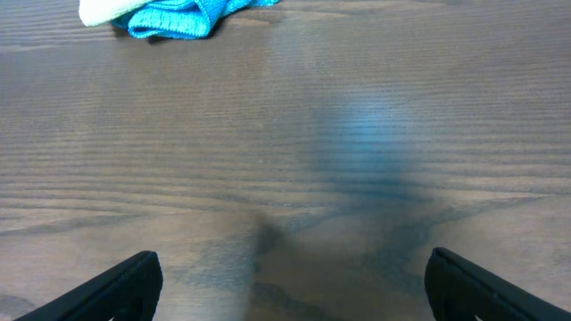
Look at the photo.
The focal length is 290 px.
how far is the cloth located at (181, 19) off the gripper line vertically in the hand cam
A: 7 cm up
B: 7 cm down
A
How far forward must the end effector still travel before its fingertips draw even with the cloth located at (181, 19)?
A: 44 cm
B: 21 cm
B
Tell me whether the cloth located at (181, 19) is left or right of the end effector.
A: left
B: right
A
